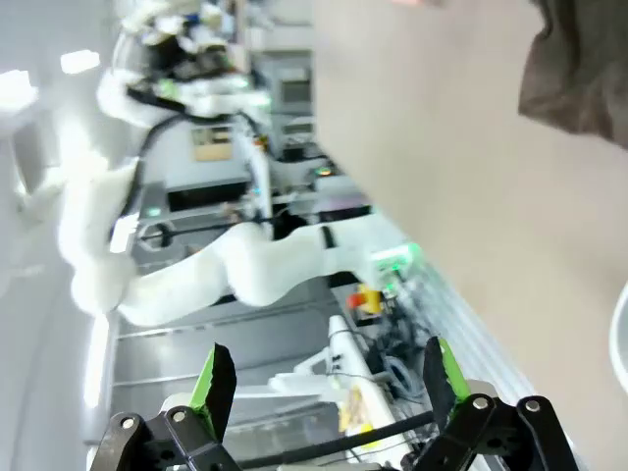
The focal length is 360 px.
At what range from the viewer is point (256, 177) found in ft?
8.273

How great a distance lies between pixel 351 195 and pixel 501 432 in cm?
243.8

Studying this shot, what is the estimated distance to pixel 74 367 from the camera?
2.299m

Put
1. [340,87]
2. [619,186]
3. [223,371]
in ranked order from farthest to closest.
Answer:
[340,87] > [619,186] > [223,371]

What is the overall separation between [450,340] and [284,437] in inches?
104.69

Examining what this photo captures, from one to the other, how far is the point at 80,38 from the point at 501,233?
454.0 centimetres

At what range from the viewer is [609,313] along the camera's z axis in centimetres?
20.2

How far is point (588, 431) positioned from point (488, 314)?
174 mm

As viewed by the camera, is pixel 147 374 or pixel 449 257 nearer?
pixel 449 257

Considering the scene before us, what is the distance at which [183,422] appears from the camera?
9.2 centimetres

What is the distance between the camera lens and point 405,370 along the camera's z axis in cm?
80.1

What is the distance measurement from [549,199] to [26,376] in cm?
260.5

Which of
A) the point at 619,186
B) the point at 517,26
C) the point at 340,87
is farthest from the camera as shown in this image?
the point at 340,87

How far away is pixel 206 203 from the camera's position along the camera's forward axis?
5408mm

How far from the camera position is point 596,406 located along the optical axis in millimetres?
210

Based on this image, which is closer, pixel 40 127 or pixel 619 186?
pixel 619 186

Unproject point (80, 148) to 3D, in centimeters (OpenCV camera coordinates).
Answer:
(-245.8, -98.4, 312.7)

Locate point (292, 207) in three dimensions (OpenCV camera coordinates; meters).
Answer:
(-0.150, -0.243, 2.509)

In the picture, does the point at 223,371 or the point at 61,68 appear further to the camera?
the point at 61,68

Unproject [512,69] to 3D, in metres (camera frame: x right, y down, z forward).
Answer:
(0.174, -0.152, 0.255)

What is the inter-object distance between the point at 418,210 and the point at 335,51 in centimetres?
36.8

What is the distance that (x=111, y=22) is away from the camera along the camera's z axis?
3.806m

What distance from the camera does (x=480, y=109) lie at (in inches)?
12.26
